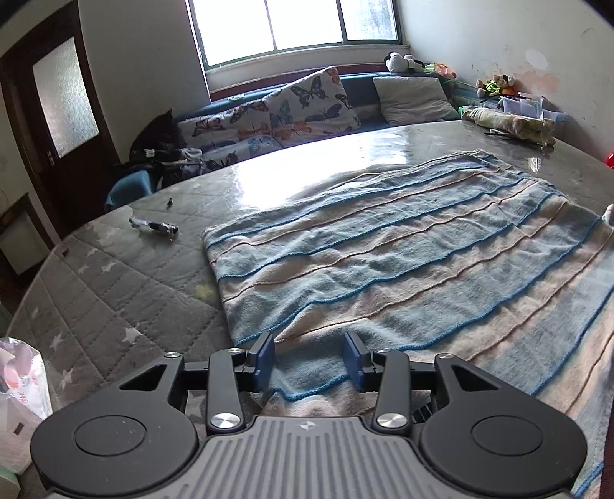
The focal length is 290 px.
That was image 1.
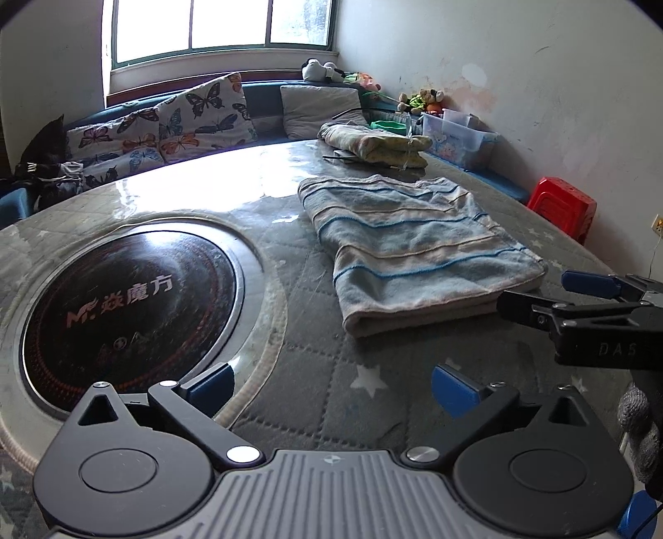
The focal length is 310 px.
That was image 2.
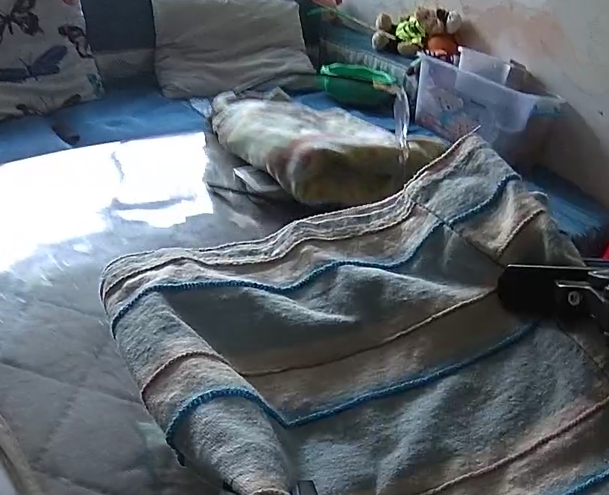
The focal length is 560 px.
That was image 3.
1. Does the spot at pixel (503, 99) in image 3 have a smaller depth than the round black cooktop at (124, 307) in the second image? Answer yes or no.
No.
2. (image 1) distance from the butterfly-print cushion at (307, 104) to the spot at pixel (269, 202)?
1.61 m.
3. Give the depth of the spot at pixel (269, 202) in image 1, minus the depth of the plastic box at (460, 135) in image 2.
-1.12 m.
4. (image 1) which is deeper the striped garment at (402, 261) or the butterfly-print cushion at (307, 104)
The butterfly-print cushion.
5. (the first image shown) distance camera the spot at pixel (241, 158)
1.51 m.
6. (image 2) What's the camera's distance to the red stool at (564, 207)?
1.06 m.
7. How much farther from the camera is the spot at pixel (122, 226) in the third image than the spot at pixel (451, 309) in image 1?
0.19 m.
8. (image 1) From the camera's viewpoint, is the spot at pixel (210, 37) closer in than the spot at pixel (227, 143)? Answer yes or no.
No.
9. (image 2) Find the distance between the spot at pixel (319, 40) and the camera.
2.27 m.
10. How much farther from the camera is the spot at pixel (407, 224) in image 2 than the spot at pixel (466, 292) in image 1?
0.10 m.
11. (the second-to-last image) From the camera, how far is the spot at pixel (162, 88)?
1.60 m.
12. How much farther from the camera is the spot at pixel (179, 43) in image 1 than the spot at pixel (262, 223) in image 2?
0.98 m.
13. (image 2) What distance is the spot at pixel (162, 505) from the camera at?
0.04 m.
